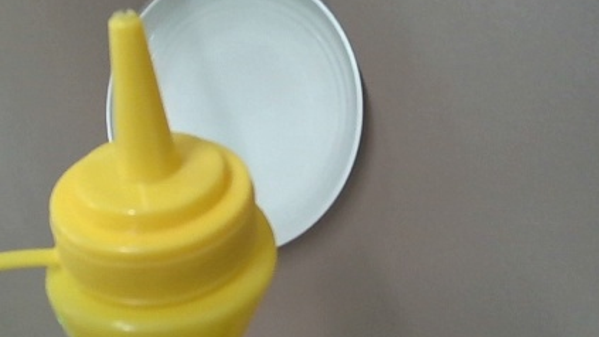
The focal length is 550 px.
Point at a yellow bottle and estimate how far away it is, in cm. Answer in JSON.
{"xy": [159, 282], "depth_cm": 8.5}
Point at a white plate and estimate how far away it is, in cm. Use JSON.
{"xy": [257, 67], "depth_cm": 39.1}
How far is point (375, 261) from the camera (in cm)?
36.5
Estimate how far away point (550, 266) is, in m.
0.318
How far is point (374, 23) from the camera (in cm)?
35.9
